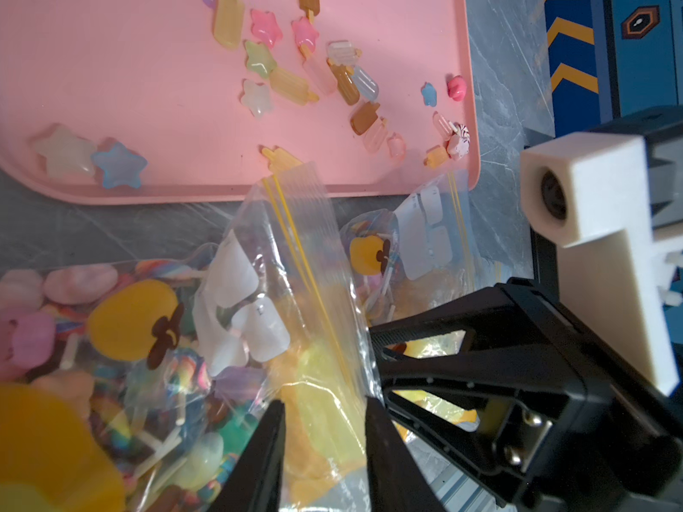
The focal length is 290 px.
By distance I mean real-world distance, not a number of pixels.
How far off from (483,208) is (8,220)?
0.401m

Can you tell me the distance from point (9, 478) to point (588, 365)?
0.188m

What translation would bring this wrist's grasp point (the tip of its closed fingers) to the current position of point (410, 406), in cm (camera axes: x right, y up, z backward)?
(3.6, -1.6, -3.9)

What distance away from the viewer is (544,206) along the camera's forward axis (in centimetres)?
11.6

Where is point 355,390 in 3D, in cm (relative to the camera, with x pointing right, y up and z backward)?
(0.6, -5.5, -12.7)

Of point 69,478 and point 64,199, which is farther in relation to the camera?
point 64,199

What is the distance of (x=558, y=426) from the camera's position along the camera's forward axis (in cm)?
10.9

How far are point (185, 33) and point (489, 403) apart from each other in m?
0.234

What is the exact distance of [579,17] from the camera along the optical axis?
1.802 feet

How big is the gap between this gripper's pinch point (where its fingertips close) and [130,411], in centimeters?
7.4

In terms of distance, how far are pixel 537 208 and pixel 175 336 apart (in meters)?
0.152

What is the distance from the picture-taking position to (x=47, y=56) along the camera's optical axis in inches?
4.60

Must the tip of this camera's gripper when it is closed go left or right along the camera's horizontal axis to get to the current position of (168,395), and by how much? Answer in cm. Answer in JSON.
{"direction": "left", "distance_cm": 6.5}

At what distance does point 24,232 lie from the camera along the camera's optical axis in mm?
114

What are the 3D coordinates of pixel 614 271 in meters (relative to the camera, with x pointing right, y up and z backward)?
(0.097, -0.005, -0.108)

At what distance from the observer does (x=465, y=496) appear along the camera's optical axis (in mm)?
325

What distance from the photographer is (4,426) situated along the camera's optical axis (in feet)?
0.256

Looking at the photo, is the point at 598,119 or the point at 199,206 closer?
the point at 199,206

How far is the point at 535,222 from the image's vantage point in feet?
0.402

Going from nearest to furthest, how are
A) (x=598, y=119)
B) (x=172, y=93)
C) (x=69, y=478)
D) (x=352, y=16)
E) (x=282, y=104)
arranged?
1. (x=69, y=478)
2. (x=172, y=93)
3. (x=282, y=104)
4. (x=352, y=16)
5. (x=598, y=119)

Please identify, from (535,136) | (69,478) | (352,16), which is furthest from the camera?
(535,136)

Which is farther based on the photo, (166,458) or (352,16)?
(352,16)

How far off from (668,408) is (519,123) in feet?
1.444

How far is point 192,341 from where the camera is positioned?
11.7 centimetres

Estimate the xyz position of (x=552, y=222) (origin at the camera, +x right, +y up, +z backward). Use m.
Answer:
(0.080, 0.012, -0.114)

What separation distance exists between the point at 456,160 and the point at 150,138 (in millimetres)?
285

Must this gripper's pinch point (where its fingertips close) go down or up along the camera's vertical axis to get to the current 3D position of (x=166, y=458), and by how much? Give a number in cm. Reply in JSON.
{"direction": "down", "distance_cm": 2.8}
